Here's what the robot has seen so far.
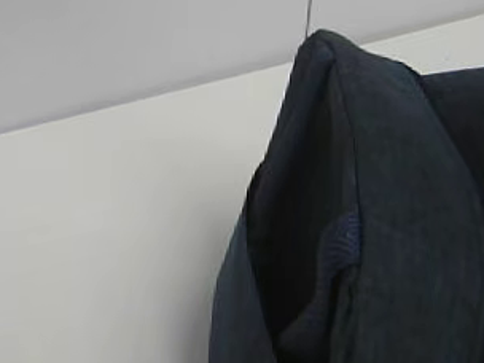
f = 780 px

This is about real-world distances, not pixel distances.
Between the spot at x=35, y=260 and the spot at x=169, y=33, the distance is 22.9 centimeters.
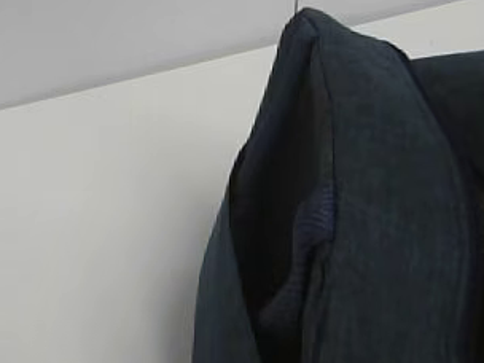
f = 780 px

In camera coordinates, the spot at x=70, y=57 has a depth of 57.7 centimeters.
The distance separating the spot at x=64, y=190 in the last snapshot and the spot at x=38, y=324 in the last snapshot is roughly 9.9 centimeters.
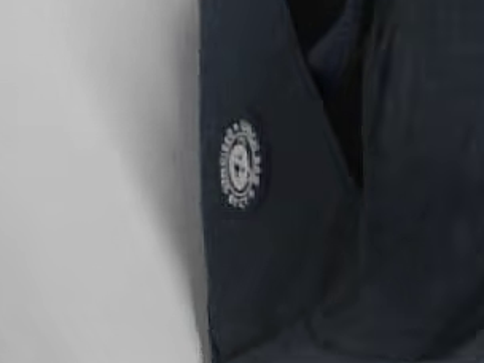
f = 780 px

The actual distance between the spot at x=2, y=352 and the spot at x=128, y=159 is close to 10.1 centimeters.
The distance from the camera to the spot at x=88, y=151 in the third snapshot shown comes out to 36.1 centimeters.
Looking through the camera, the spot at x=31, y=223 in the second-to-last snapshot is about 45.2 centimeters away.
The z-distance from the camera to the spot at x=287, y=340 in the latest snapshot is 27.1 centimeters.
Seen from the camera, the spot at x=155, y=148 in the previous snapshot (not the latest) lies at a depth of 51.0 centimeters.
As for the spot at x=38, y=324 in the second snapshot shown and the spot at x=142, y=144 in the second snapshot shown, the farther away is the spot at x=142, y=144 in the second snapshot shown.
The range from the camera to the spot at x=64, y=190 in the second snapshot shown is 47.5 centimeters.
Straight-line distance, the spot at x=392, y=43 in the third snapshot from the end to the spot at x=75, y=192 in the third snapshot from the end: 32.6 centimeters.
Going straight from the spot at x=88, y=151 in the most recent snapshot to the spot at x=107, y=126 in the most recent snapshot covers 1.6 centimeters.
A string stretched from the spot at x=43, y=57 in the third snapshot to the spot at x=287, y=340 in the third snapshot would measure 19.1 centimeters.
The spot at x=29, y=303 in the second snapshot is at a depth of 41.2 centimeters.
